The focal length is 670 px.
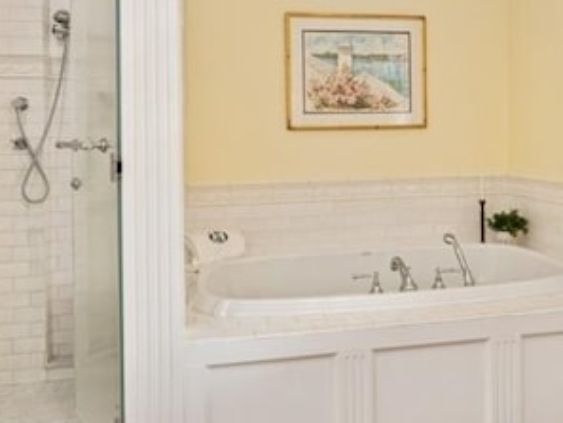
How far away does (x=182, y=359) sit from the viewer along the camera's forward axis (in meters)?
2.36

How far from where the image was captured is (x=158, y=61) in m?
2.26

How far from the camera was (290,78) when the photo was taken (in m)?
3.67

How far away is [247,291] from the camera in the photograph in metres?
3.43

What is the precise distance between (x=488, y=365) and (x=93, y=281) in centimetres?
153

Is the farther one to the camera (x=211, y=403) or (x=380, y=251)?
(x=380, y=251)

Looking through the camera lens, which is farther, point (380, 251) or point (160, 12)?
point (380, 251)

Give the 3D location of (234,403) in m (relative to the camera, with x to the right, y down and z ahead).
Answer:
(-0.15, 0.64, 2.40)

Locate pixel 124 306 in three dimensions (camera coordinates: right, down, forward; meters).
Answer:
(-0.50, 0.30, 2.33)

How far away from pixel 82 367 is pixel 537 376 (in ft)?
6.01

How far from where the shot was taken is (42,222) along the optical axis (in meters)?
3.65

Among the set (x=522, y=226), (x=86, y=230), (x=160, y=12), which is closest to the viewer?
(x=160, y=12)

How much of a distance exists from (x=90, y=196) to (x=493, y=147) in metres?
2.28

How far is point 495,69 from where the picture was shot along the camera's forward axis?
3785mm

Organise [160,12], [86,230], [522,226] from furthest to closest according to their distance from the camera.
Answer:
[522,226], [86,230], [160,12]

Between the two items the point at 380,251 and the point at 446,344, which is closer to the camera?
the point at 446,344

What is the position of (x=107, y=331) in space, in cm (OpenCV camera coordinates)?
(-60, 41, 257)

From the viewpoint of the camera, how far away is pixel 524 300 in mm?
2603

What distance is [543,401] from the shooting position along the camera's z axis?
253 centimetres

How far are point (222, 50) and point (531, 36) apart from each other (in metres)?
1.69

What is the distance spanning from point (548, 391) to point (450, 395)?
15.8 inches

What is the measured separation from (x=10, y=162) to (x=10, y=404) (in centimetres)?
115

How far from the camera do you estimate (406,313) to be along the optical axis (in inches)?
98.8
